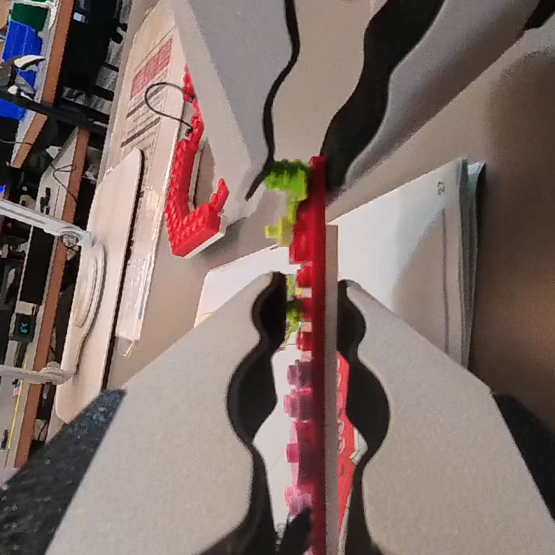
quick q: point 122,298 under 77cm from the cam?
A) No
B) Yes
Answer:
B
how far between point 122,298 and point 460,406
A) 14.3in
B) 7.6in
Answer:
A
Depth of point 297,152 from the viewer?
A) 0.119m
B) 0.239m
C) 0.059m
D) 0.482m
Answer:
B
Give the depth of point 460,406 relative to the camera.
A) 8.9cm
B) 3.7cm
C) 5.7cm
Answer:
A
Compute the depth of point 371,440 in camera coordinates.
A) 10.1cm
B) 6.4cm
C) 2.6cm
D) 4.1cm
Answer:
A
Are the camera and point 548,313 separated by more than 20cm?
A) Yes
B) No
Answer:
B
